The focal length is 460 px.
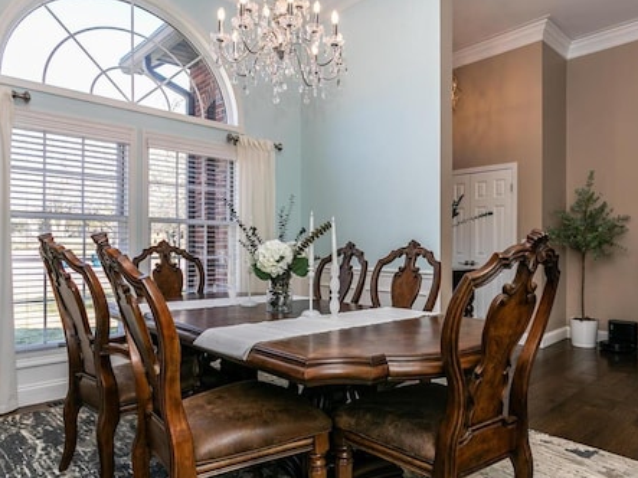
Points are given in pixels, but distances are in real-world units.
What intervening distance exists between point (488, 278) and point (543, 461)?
1.53m

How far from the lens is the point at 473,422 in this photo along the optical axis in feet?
4.63

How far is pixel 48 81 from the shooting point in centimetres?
358

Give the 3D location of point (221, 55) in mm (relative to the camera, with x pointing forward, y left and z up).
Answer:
(3188, 632, 1210)

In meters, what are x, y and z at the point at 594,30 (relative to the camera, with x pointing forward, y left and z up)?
(5.00, -3.11, 2.35)

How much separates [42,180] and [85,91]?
75 cm

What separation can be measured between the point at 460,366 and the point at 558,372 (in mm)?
3169

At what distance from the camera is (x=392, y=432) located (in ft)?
5.03

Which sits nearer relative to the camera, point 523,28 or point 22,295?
point 22,295

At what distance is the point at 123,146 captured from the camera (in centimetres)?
385

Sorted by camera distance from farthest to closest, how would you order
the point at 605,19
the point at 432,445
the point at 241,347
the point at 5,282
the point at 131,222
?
the point at 605,19 > the point at 131,222 > the point at 5,282 > the point at 241,347 > the point at 432,445

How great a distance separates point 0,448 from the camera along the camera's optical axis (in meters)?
2.62

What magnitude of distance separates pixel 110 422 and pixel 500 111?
498 cm

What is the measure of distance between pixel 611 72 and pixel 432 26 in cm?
291

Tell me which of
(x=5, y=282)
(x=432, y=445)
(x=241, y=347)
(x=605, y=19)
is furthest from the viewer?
(x=605, y=19)

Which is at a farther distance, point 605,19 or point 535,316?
point 605,19

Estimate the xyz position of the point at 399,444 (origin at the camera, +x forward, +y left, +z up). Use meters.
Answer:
(1.50, -0.27, -0.69)

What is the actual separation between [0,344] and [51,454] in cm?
106

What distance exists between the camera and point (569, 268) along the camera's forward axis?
17.3 ft

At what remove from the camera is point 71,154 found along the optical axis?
3.62 metres

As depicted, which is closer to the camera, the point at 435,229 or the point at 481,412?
the point at 481,412

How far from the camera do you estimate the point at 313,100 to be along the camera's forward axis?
187 inches

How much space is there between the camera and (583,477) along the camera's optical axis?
2.03 metres
